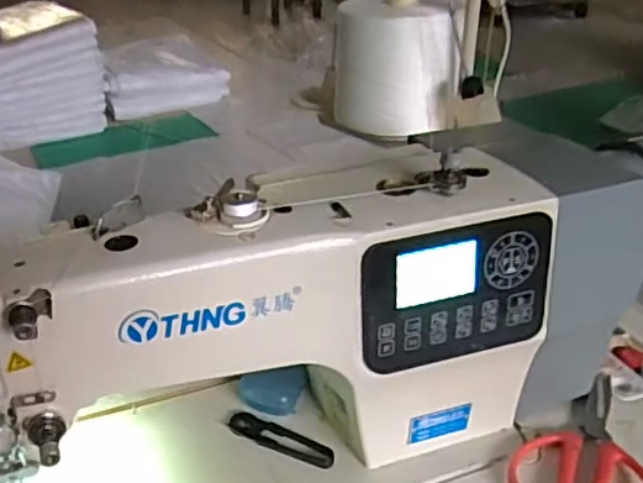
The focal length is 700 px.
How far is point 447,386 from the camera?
0.570 metres

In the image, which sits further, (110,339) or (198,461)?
(198,461)

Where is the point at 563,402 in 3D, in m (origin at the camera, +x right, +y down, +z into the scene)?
(0.218, 0.146, 0.664)

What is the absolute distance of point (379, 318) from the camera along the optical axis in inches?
19.52

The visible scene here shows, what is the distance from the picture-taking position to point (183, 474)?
0.581m

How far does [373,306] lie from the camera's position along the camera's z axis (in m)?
0.491

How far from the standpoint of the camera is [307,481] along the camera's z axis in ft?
1.855

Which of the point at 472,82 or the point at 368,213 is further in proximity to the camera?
the point at 472,82

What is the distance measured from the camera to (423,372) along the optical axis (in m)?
0.544

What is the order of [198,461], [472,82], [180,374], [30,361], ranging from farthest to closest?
[472,82]
[198,461]
[180,374]
[30,361]

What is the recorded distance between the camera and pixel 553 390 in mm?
661

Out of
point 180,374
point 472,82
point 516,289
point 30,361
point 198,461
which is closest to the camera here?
point 30,361

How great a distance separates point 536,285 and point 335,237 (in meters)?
0.169

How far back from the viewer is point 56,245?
1.469 feet

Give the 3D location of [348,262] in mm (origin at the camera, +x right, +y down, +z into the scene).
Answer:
(18, 14, 472)

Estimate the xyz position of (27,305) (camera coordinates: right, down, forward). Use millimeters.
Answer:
(-170, 37, 394)

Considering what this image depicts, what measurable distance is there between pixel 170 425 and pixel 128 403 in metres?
0.050

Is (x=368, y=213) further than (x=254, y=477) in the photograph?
No

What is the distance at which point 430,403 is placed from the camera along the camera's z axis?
57.3cm

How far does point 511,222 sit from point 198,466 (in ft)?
1.054

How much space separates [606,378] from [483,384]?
16.0 cm

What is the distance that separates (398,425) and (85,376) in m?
0.258

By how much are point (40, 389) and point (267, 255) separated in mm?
168
